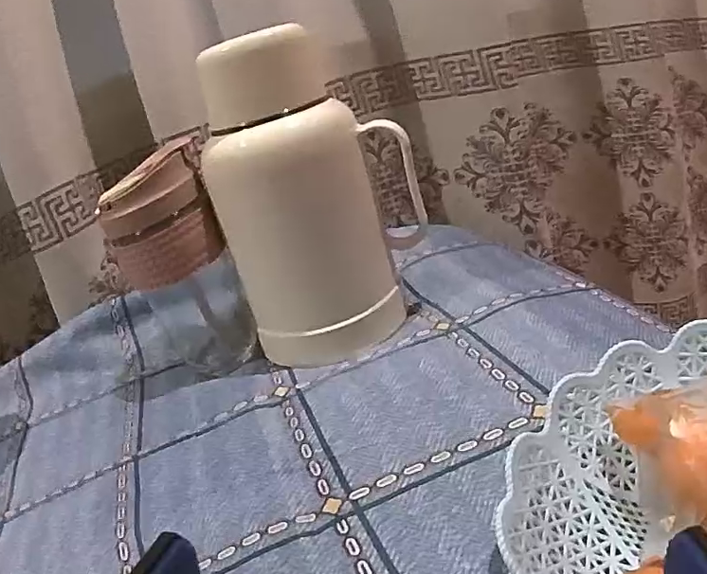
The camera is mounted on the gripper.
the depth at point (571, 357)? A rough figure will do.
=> Estimated at 35 cm.
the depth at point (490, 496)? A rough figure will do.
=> Estimated at 27 cm.
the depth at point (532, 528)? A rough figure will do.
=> Estimated at 20 cm.
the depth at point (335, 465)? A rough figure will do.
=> Estimated at 32 cm.
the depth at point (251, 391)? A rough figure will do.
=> Estimated at 42 cm.
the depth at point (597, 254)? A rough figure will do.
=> Estimated at 79 cm.
